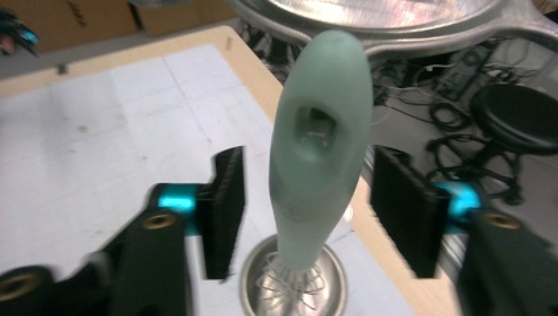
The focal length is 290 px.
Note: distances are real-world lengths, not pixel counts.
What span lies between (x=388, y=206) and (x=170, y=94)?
61.7cm

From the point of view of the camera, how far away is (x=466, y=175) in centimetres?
116.6

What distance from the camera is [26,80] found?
0.657 metres

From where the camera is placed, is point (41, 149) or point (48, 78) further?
point (48, 78)

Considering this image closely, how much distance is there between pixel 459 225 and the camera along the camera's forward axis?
0.234 ft

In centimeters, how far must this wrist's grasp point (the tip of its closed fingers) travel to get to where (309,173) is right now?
1.6

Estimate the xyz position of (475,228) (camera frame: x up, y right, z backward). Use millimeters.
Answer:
(-16, 44, -63)

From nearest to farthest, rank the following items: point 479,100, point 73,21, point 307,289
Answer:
point 307,289 → point 479,100 → point 73,21

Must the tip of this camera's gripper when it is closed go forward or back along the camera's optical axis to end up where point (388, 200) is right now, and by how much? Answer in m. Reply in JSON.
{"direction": "back", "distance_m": 0.020}

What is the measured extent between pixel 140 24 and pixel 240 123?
71.35 inches

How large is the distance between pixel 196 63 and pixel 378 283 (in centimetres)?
60.3

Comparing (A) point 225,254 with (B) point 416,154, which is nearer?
(A) point 225,254

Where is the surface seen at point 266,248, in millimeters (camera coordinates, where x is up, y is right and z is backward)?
(-132, -18, -417)

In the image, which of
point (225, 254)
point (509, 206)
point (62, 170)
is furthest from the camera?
point (509, 206)

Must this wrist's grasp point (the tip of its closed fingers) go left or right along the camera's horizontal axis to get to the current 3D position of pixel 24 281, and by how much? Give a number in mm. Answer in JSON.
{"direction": "left", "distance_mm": 53}

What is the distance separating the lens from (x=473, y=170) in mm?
1148

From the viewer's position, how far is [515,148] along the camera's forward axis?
0.867 m

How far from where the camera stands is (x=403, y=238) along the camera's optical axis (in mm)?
84

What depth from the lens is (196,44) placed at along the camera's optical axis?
2.535 ft

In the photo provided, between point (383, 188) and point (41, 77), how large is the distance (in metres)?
0.848

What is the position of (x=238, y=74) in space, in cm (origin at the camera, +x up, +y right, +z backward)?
(20.2, -9.7, -69.4)

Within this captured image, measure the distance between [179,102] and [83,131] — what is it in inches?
7.47

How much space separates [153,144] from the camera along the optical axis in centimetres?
53.7

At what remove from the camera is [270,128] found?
57.0 cm

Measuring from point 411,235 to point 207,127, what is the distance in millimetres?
526

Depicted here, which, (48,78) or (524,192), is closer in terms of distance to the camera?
(48,78)

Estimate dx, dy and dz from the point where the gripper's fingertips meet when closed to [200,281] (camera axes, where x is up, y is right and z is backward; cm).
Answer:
(-16.3, -11.6, -27.8)
